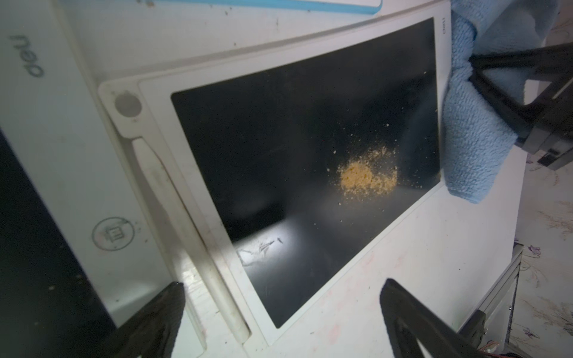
**I'd like the distance from the camera to the spot at (135, 261). A rough figure will do.**
0.09 m, roughly.

**What's the z-distance of the spot at (409, 114) from the camera? A rough figure will do.**
Close to 0.17 m.

**Report the depth value at the black drawing tablet seen at (294, 139). A rough figure will do.**
0.12 m or so.

**depth of the spot at (119, 17)
A rough figure will do.**
Depth: 0.07 m.

**When you look at this picture and think about how far things are from the camera, which would you say is nearer, the spot at (475, 242) or the spot at (69, 277)?**
The spot at (69, 277) is closest.

**Which sits further from the lens, the spot at (371, 24) or the spot at (163, 272)?**
It's the spot at (371, 24).

**The spot at (69, 277) and the black drawing tablet seen at (294, 139): distance? A rough figure will do.**
0.12 m or so.

**Could you tell me how far apart the spot at (163, 272) and the spot at (475, 242) really are? A rough figure will do.**
That's roughly 0.41 m.

